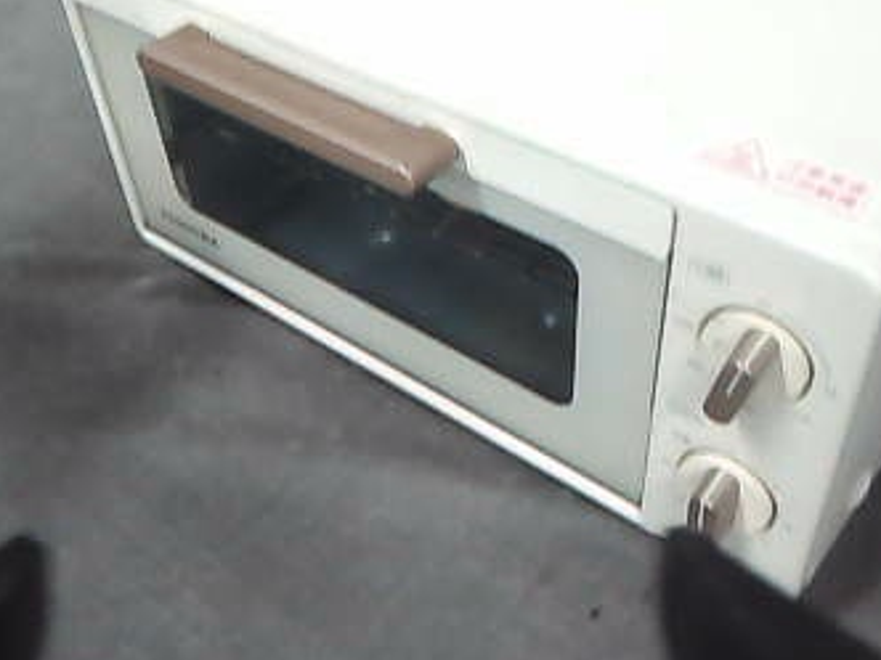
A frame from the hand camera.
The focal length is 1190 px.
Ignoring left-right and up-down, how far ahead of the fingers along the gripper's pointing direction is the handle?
29.6 centimetres
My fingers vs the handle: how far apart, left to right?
right 0.9 centimetres
